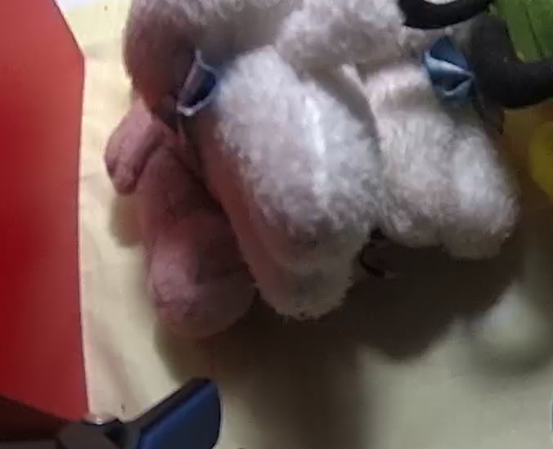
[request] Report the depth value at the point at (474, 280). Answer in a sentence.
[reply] The estimated depth of the point at (474, 280) from the camera is 8.6 in.
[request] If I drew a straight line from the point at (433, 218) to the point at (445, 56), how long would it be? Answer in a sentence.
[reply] In the real scene, the point at (433, 218) and the point at (445, 56) are separated by 2.0 in, point to point.
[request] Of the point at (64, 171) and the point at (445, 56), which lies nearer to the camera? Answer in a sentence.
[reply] For the point at (64, 171) versus the point at (445, 56), closer to the camera is the point at (445, 56).
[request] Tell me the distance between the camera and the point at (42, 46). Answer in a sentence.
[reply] The range from the camera to the point at (42, 46) is 10.1 in.
